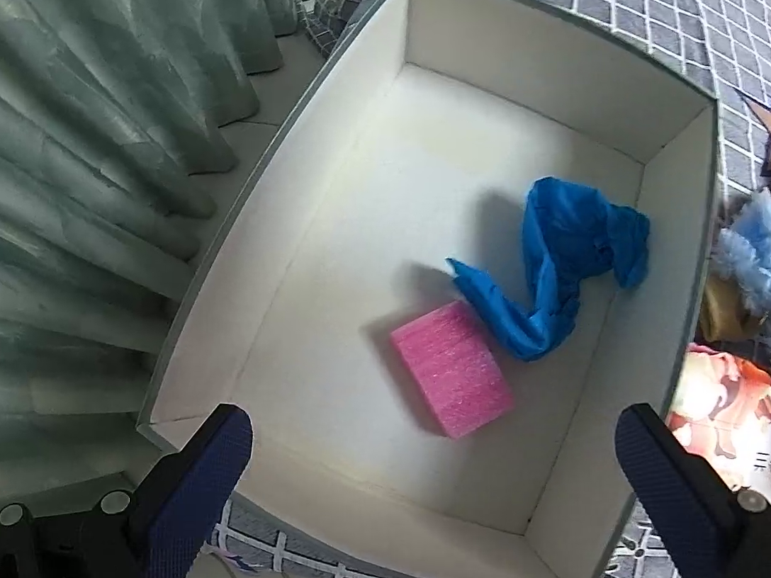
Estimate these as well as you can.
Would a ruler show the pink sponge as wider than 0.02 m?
Yes
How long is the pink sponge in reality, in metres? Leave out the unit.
0.067
